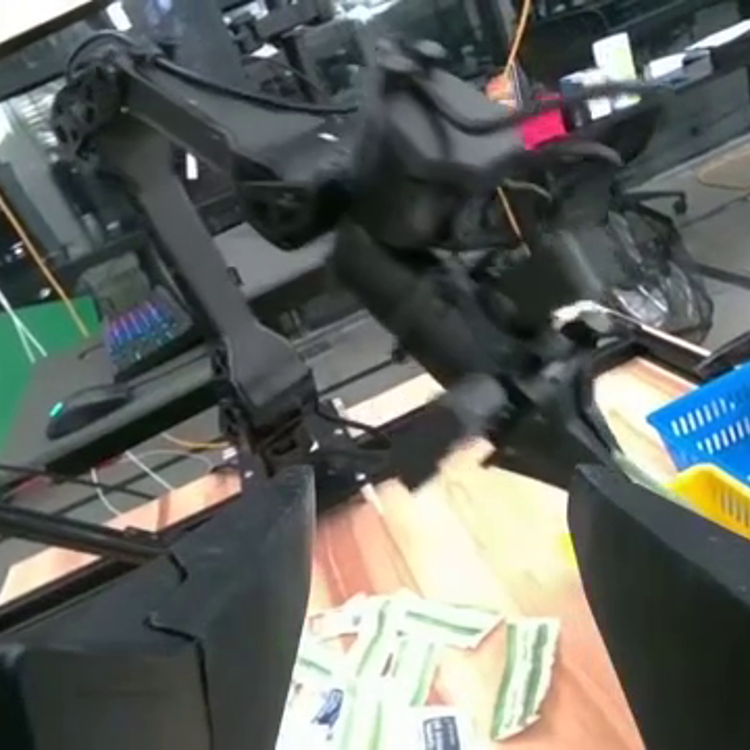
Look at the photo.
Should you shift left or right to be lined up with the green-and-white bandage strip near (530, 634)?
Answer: Right.
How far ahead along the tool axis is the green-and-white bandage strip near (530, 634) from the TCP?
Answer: 0.250 meters.
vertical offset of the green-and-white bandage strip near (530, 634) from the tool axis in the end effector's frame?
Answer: Down by 0.253 meters.
